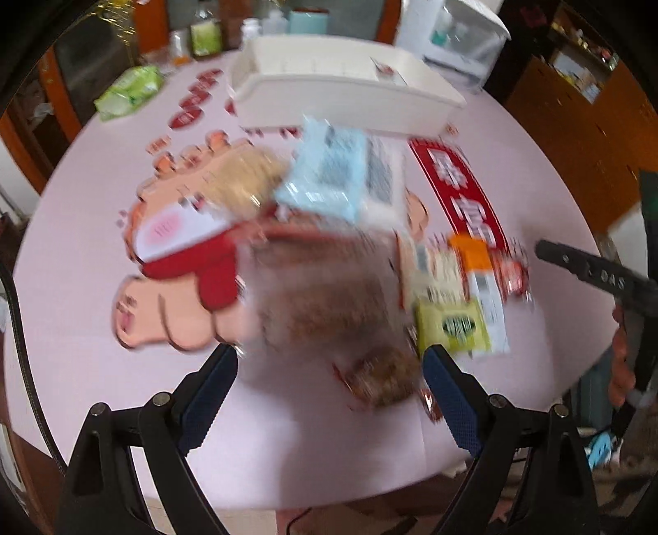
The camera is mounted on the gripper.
1. Guess how far pixel x=215, y=235 is from the lens. Reply in plain English.
Looking through the camera, pixel x=215, y=235 is about 20.9 cm away.
2. Measure how far pixel x=399, y=270 and pixel x=306, y=214 are from each other. Reply in plain English.
The distance separating pixel x=399, y=270 and pixel x=306, y=214 is roughly 9.1 cm.
3. For this image, determine the depth of pixel x=422, y=316. Reply in plain English.
Measured from the camera, pixel x=422, y=316 is 18.3 cm away.
